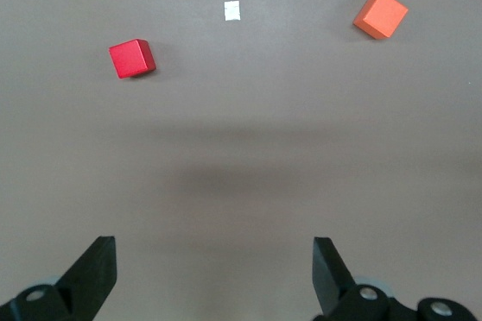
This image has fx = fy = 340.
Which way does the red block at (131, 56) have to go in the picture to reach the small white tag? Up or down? up
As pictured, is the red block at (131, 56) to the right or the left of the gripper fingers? left
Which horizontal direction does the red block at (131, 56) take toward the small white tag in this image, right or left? right
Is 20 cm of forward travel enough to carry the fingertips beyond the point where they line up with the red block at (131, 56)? No
